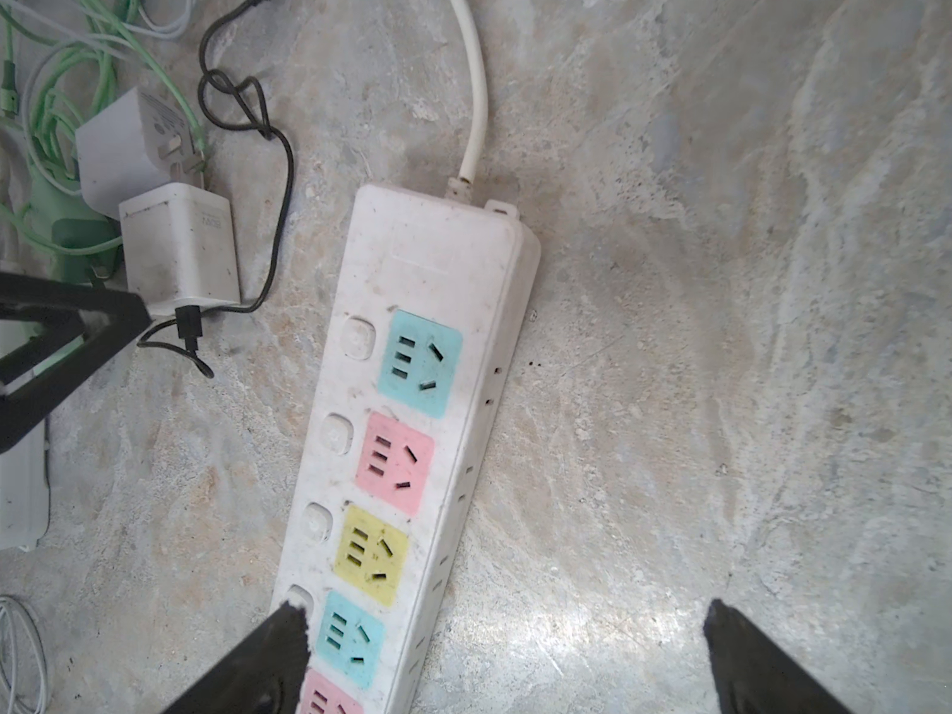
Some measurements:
Am I to the right of the pastel power strip seen at [438, 271], meaning I should slide left? Write 1 for yes and 0 for no.
Answer:
1
what's the forward distance to the pastel power strip seen at [438, 271] from the fingertips along the gripper's axis
(in centimetres)
Answer:
11.0 cm
Depth reading at the white power strip seen at [4, 481] (centimetres)?
Answer:
31.4 cm
Gripper vs the pastel power strip seen at [438, 271] in the camera picture: move up or move down to point straight at it?
Answer:
up
Based on this wrist cam shot, is the white power strip seen at [4, 481] left of where the TCP is now? Write 1 for yes and 0 for no.
Answer:
1
